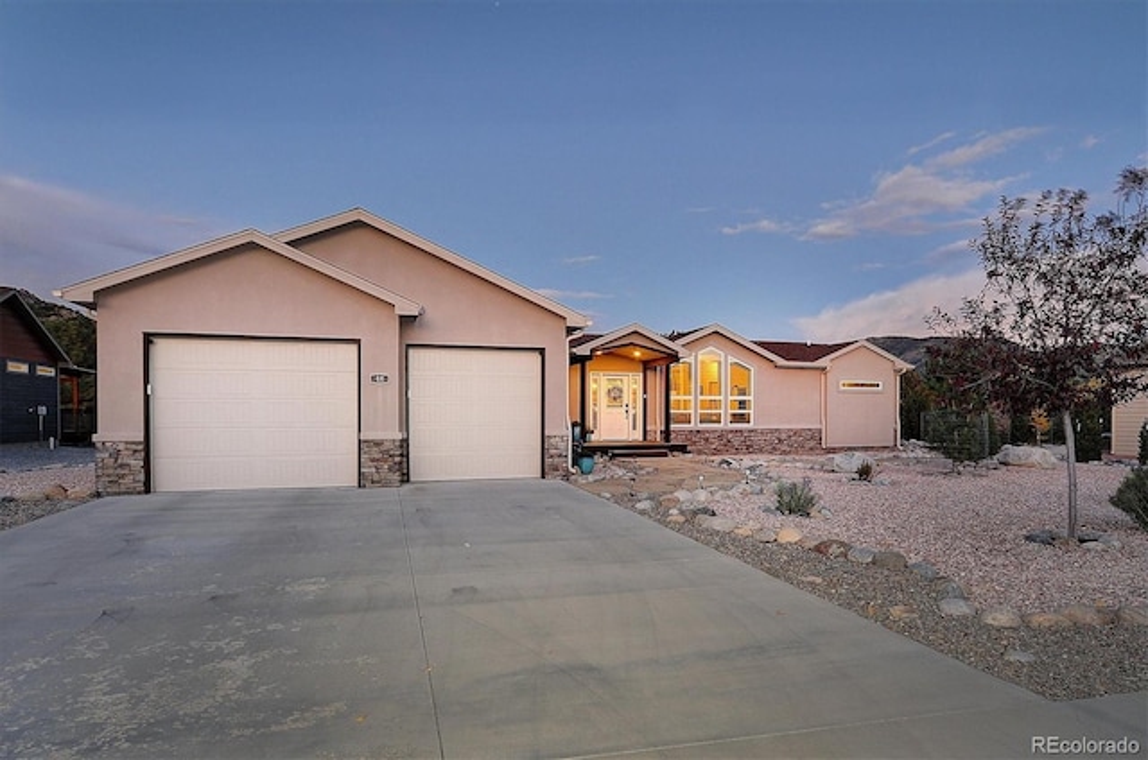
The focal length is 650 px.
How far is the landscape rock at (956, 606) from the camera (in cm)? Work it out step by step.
Edges: (938, 607), (975, 607)
Physical span ≈ 27.9 cm
Span in the image = 975 − 938 = 37 px
Depth = focal length × physical span / span in the image = 650 × 27.9 / 37 = 490.1 cm
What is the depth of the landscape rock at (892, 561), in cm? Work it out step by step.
Edges: (873, 558), (907, 563)
Physical span ≈ 34.0 cm
Span in the image = √((907 − 873)² + (563 − 558)²) = 34 px
Depth = focal length × physical span / span in the image = 650 × 34.0 / 34 = 650.0 cm
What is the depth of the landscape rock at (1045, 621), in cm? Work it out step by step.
Edges: (1025, 620), (1069, 620)
Physical span ≈ 31.9 cm
Span in the image = 1069 − 1025 = 44 px
Depth = focal length × physical span / span in the image = 650 × 31.9 / 44 = 471.2 cm
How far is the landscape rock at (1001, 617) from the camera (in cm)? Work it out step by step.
Edges: (981, 617), (1021, 618)
Physical span ≈ 29.0 cm
Span in the image = √((1021 − 981)² + (618 − 617)²) = 40 px
Depth = focal length × physical span / span in the image = 650 × 29.0 / 40 = 471.2 cm
